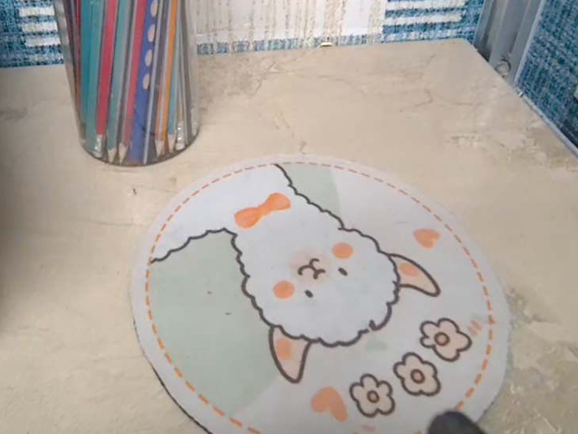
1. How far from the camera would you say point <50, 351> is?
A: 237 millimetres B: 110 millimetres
A
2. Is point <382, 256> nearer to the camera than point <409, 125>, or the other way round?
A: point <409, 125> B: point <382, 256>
B
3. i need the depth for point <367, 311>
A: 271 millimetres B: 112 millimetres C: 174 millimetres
A
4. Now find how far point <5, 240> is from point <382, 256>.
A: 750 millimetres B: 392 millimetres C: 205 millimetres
C
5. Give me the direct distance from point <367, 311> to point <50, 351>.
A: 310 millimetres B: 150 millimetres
B
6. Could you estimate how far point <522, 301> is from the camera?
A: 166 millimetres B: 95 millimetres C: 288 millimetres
C
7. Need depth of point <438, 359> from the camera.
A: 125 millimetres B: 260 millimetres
B
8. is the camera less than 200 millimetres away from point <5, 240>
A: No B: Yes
A
